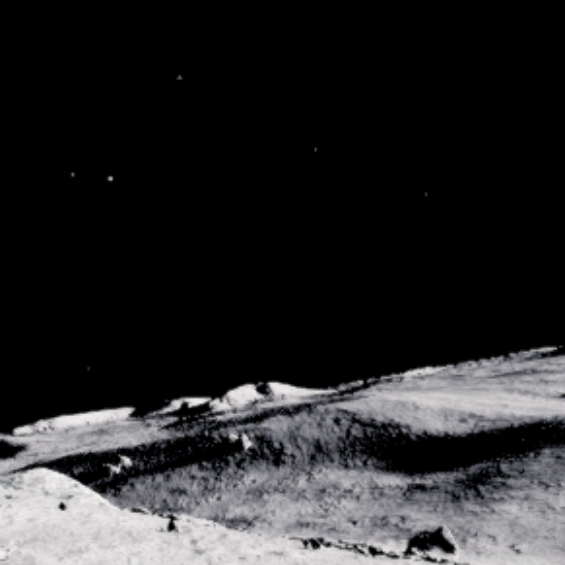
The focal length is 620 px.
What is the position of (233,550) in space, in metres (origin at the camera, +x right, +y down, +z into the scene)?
(-1.85, 11.01, 24.39)

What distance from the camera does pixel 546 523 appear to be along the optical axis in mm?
43854

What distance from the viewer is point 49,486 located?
4379 cm

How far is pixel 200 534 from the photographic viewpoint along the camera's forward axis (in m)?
28.6

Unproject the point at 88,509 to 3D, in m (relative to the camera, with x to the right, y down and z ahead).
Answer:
(-10.70, 13.08, 34.99)

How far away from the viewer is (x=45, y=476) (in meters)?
45.3

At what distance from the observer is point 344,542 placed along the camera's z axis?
32.9 metres

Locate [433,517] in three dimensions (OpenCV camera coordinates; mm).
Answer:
(14769, 23031, 56644)

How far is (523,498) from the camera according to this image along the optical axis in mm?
55969

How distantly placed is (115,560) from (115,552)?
1.49 meters

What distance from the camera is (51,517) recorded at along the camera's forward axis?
2953cm

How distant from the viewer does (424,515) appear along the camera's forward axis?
59.0m

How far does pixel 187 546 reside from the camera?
24575 millimetres
